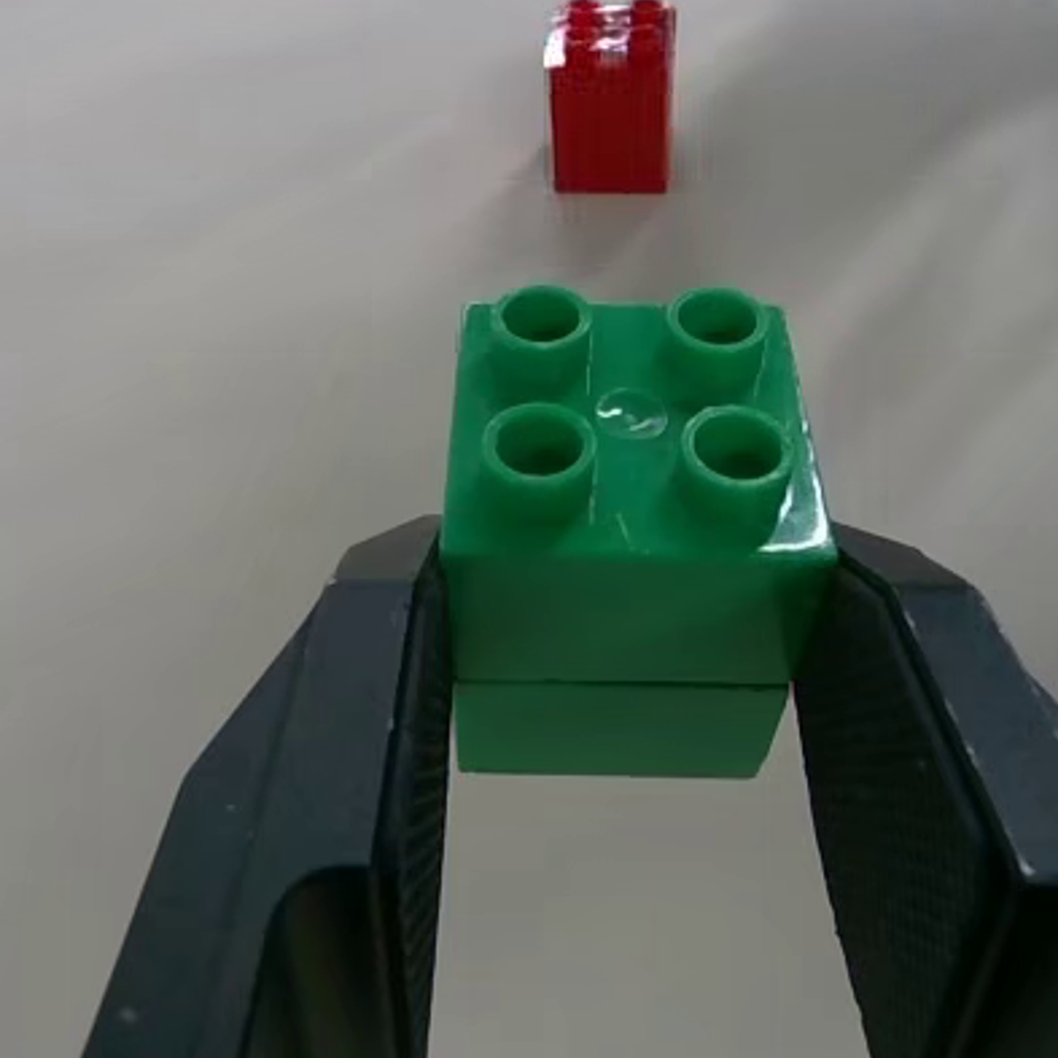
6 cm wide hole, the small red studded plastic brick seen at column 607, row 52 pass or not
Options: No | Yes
Yes

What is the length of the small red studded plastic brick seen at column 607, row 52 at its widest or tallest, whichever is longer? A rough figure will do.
5 cm.

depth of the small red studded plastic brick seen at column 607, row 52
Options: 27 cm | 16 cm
27 cm

